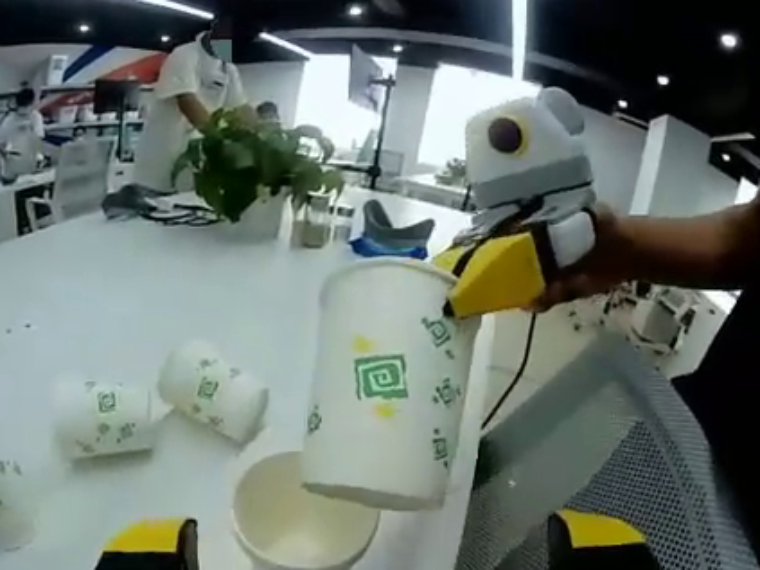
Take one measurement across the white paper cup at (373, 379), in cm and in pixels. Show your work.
Physical span: about 5.5 cm
Endpoints: (315, 369), (463, 396)
Span in pixels = sqrt((463 - 315)^2 + (396 - 369)^2) = 150 px
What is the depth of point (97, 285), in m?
0.522
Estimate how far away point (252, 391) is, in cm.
30.2
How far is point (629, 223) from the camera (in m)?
0.237
